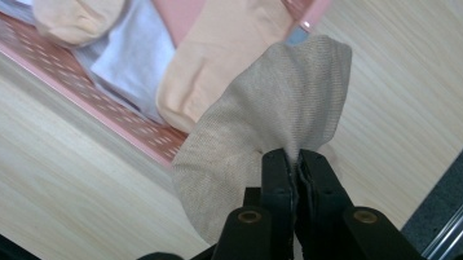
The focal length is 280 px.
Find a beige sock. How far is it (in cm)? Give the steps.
Position in the image: (74, 22)
Opposite edges: (36, 23), (113, 23)
Size in pixels = 113 − 36 = 77 px
True size ≈ 6.8 cm
Distance = focal length × true size ÷ size in pixels = 280 × 6.8 ÷ 77 = 24.7 cm
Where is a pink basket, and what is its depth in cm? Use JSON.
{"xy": [155, 145], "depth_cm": 21.9}
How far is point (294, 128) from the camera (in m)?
0.125
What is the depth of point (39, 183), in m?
0.274
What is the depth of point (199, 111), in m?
0.274
